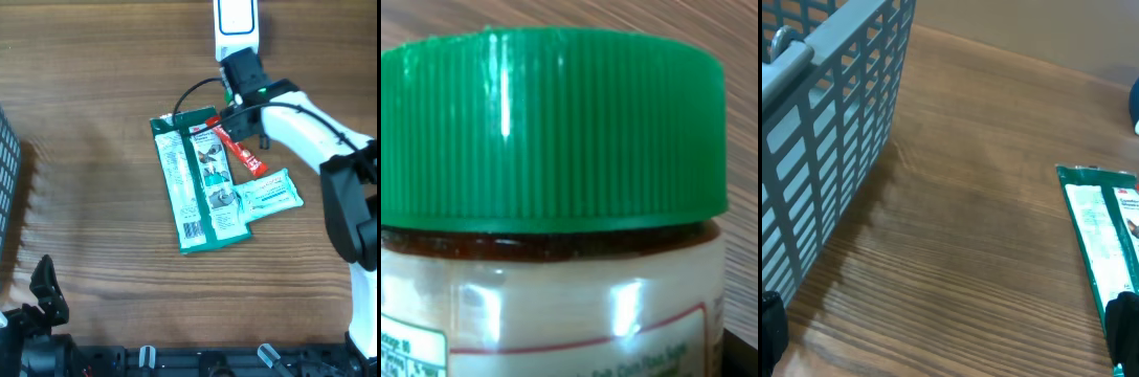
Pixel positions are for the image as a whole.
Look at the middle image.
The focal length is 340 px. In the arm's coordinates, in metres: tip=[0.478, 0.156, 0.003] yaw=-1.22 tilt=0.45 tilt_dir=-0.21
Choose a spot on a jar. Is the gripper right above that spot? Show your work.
Jar: at (541, 210)
Going straight down, the gripper lands at: (529, 294)
Offset right in the image ≈ -0.010 m, after correcting for the viewing angle (in raw pixels, the point is right of the landing spot)
Offset up in the image ≈ 0.034 m
Image right, in the arm's axes = (cos(yaw), sin(yaw)) = (cos(-1.22), sin(-1.22)) = (0.344, -0.939)
Image up, in the arm's axes = (-sin(yaw), cos(yaw)) = (0.939, 0.344)
Move = offset right · image right + offset up · image up = -0.010 · (0.344, -0.939) + 0.034 · (0.939, 0.344) = (0.028, 0.021) m
Target = tip + move = (0.478, 0.156) + (0.028, 0.021) = (0.506, 0.177) m
Length of the move = √(0.028² + 0.021²) = 0.035 m
Lined up (within 0.02 m)? 0.035 ≥ 0.02, so no
